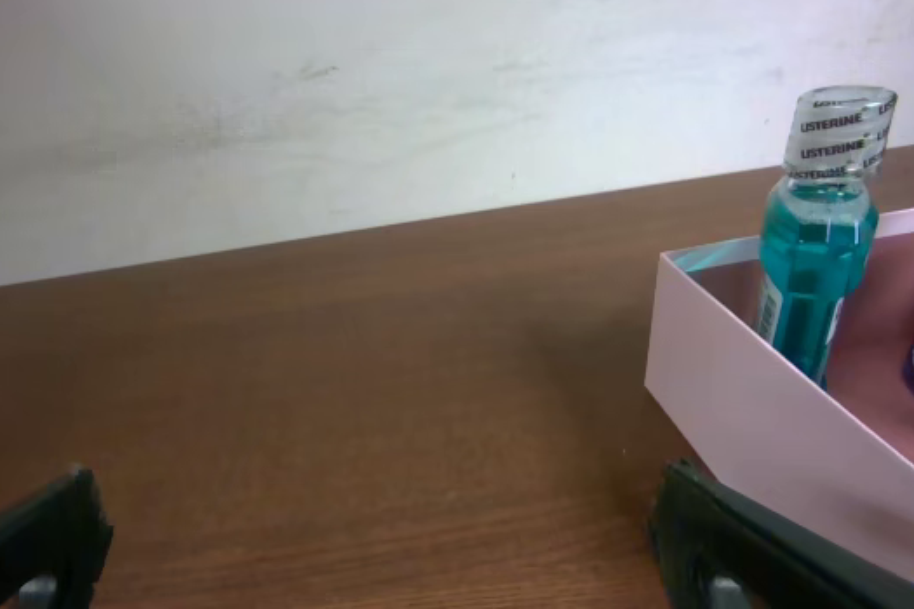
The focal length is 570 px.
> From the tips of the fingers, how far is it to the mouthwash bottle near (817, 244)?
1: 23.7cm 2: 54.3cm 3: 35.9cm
1
